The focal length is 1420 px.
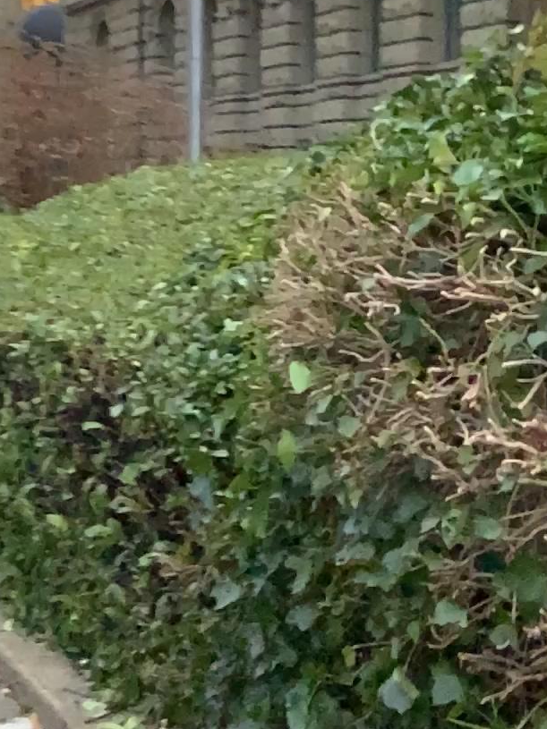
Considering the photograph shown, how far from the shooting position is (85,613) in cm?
416

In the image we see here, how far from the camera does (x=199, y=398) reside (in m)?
3.82

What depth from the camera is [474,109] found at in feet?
9.28

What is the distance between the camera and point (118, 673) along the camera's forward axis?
387 cm

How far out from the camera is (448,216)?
8.66 ft

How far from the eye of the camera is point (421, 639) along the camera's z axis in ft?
7.83

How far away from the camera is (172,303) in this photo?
434 centimetres

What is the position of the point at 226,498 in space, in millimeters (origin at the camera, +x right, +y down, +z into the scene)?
(-99, 283, 3083)

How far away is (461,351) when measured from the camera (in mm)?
2617

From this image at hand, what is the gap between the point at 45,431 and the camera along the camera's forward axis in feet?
15.5
